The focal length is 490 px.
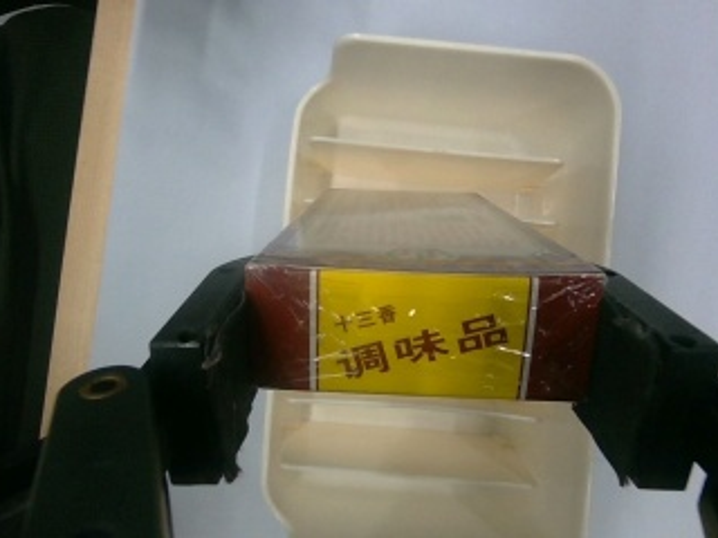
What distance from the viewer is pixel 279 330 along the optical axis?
0.09 metres

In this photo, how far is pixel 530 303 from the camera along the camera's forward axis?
81 mm

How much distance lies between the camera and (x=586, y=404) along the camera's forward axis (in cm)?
8.8

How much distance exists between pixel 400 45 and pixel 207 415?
0.18m

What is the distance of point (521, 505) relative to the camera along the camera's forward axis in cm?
23.5

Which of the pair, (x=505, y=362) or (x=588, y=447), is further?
(x=588, y=447)

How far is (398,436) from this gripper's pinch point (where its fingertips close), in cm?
19.0

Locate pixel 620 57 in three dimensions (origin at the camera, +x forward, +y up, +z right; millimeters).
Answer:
(301, 132, 163)

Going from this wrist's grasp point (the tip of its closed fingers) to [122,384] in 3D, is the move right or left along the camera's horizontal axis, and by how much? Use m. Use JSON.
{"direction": "left", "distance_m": 0.043}

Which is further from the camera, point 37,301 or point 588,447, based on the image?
point 37,301

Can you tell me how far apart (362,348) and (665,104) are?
31.1 cm

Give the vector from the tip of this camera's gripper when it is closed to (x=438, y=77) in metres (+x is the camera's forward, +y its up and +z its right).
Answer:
(0.118, 0.097, 0.029)

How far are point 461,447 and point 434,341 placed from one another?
213mm

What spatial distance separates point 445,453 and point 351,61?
8.01 inches

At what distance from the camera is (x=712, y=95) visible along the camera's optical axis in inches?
11.87

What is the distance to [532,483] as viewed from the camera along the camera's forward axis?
0.777ft

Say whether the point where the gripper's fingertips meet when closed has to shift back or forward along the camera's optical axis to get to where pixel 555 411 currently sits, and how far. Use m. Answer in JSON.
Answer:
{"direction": "forward", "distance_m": 0.116}

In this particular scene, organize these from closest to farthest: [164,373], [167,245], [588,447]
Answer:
[164,373] < [588,447] < [167,245]

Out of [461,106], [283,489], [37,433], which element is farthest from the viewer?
[37,433]

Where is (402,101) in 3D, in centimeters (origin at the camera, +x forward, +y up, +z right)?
(26.5, 9.1, 2.4)

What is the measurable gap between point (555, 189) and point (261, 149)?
17.0 centimetres

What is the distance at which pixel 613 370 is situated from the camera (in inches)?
3.12

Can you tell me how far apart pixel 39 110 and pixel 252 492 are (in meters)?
0.30

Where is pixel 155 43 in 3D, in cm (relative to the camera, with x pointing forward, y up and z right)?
(29.7, 13.8, -12.4)

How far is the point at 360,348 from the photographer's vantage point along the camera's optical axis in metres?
0.08

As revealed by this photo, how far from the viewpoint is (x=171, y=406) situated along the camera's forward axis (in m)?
0.07
